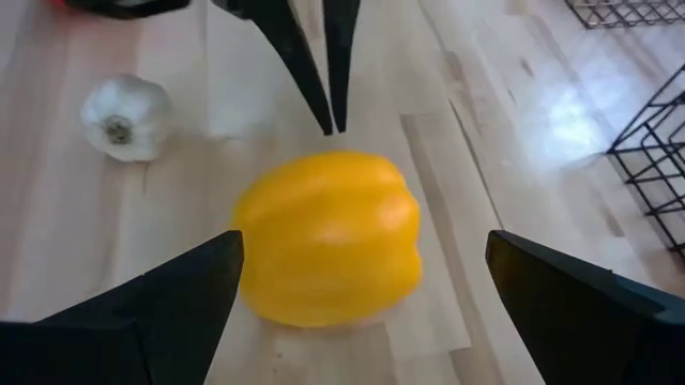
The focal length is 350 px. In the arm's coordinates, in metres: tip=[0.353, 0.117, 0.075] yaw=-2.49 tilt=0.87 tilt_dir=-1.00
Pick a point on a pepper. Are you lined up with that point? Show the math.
Pepper: pixel (363, 255)
Spot straight below the gripper: (363, 271)
Error right in the image ~ -0.001 m
Error up in the image ~ 0.006 m
Image right, in the arm's axes = (cos(yaw), sin(yaw)) = (cos(-2.49), sin(-2.49)) = (-0.795, -0.606)
Image up, in the arm's axes = (-sin(yaw), cos(yaw)) = (0.606, -0.795)
Move = error right * image right + error up * image up = -0.001 * (-0.795, -0.606) + 0.006 * (0.606, -0.795) = (0.004, -0.004) m
New position = tip + move = (0.353, 0.117) + (0.004, -0.004) = (0.357, 0.113) m
Length of the move = sqrt(0.004**2 + (-0.004)**2) = 0.006 m
Lined up (within 0.02 m)? 0.006 < 0.02, so yes
